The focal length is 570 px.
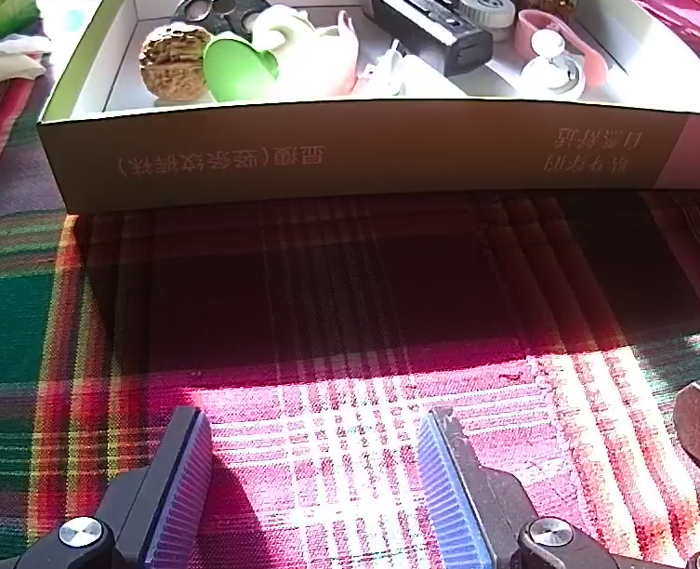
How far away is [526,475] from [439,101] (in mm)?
98

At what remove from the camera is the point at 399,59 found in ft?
0.76

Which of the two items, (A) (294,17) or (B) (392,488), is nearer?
(B) (392,488)

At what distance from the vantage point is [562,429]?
13.1 centimetres

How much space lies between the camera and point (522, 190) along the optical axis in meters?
0.18

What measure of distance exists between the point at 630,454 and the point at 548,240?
7.1 centimetres

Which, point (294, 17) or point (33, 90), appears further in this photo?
point (33, 90)

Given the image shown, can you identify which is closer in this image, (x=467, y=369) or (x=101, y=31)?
(x=467, y=369)

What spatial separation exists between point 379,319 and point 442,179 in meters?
0.05

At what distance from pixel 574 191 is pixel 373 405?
107 millimetres

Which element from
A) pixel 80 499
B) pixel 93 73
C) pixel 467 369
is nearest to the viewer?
pixel 80 499

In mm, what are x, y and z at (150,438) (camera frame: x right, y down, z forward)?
(-46, 36, 124)

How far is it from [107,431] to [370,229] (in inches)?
3.66

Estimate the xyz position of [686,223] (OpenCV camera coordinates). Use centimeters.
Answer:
(12.2, -2.1, 18.0)

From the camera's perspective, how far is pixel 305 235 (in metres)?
0.17

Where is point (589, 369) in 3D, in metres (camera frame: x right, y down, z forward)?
(0.064, 0.022, 0.142)

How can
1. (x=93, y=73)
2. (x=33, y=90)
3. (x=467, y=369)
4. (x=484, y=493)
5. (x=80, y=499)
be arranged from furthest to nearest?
1. (x=33, y=90)
2. (x=93, y=73)
3. (x=467, y=369)
4. (x=80, y=499)
5. (x=484, y=493)

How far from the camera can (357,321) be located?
0.486ft

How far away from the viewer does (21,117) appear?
201 mm

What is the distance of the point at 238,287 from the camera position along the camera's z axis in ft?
0.50

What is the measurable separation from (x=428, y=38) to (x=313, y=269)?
12.4 centimetres

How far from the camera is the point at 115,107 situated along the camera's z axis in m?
0.20

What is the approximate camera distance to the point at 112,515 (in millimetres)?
81
